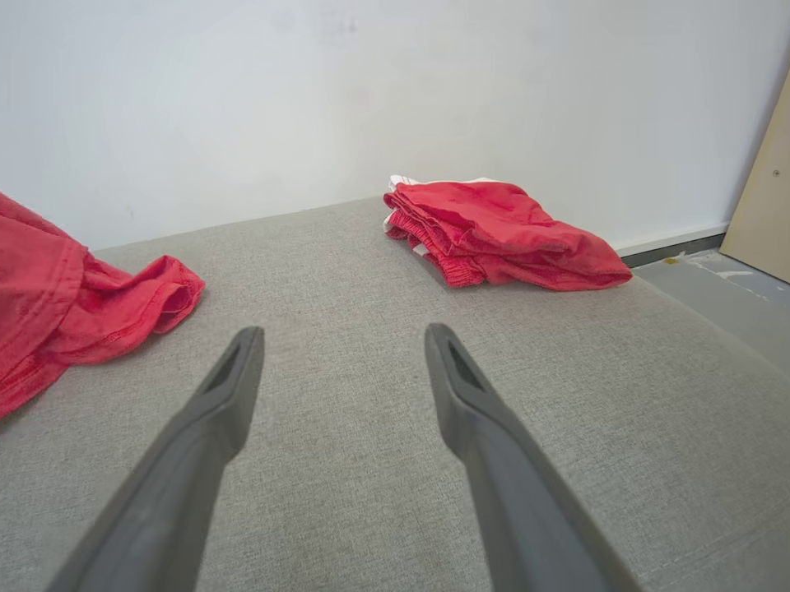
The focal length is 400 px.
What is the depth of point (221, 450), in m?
0.08
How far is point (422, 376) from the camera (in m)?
0.25
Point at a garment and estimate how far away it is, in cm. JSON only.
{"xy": [473, 224], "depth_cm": 28.6}
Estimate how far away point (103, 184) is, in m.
0.60
